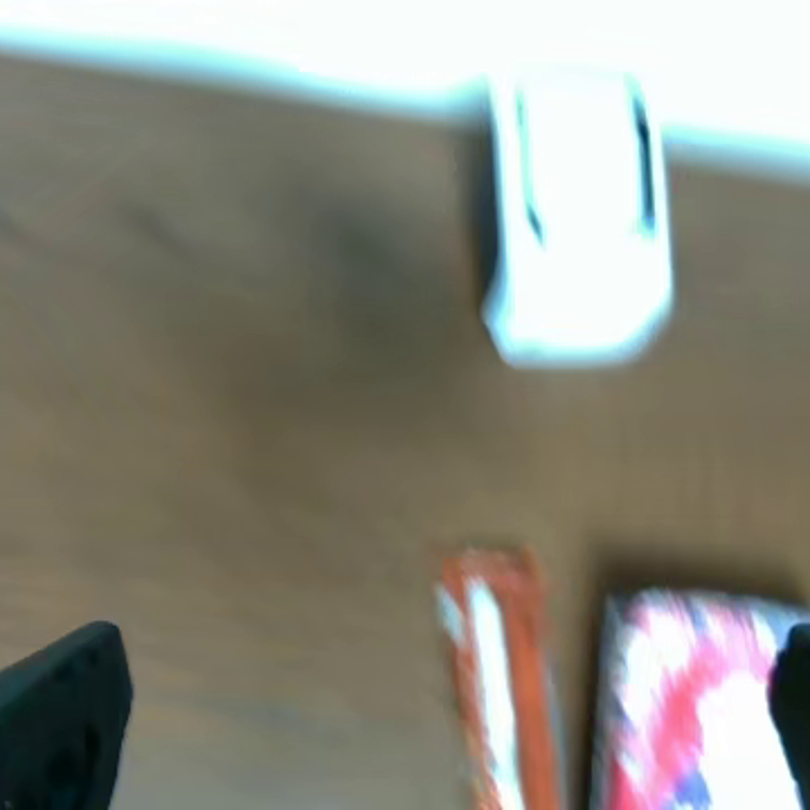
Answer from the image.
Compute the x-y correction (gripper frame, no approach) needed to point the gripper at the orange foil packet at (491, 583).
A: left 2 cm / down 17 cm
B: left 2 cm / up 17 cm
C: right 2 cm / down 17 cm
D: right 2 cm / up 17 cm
C: right 2 cm / down 17 cm
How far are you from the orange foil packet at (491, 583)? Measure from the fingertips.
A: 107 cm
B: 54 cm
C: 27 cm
C: 27 cm
